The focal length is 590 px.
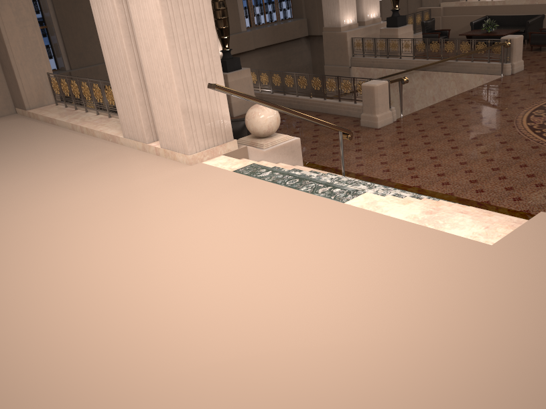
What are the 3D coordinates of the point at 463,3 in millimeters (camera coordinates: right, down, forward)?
(6132, -6423, 19425)

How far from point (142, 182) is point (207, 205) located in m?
1.34

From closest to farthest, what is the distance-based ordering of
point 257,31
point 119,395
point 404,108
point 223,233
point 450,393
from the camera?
point 450,393 < point 119,395 < point 223,233 < point 404,108 < point 257,31

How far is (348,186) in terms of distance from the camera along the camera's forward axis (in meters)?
6.46

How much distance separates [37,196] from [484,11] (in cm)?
1626

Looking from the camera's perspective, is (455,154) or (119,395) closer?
(119,395)

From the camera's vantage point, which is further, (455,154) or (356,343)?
(455,154)

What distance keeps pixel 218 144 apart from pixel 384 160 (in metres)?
3.19

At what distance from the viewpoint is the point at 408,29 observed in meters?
17.0

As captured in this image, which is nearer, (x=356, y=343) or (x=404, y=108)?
(x=356, y=343)

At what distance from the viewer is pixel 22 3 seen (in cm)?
1121

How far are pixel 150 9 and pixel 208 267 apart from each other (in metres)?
3.55

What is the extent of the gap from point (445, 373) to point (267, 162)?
201 inches

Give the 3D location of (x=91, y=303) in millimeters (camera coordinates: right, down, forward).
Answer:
(-1388, 759, 4491)

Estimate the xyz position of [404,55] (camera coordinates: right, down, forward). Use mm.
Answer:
(3552, -3981, 16191)

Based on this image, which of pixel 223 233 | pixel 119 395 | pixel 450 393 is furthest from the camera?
pixel 223 233

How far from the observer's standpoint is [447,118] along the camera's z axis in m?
11.3

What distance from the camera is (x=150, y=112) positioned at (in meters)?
8.10

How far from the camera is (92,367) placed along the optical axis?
372 cm

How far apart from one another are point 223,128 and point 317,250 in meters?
3.26

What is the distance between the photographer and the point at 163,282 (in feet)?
15.3

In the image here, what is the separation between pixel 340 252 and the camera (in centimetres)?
473

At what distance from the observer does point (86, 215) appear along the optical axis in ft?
20.6
